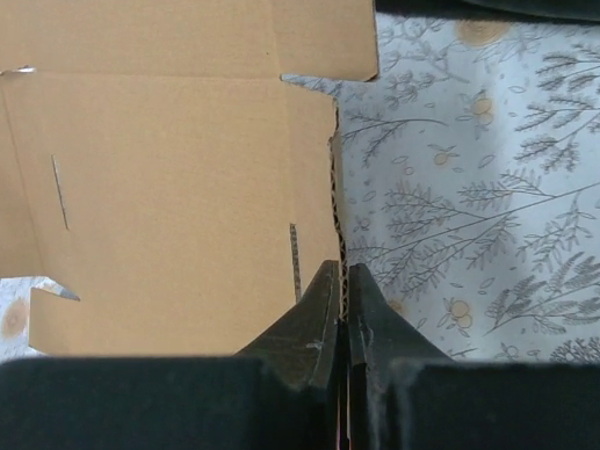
> Let me know the depth of the point at 15,216. Measure in mm. No need to be exact.
About 377 mm from the camera.
> I'd like the distance from the camera to the point at 224,346. Measure in mm. No need to be exact.
The camera is 266 mm from the point at 224,346.
> In this picture, how far from the camera is the point at 283,194? Measure in mm. No need to be exact.
Close to 213 mm.
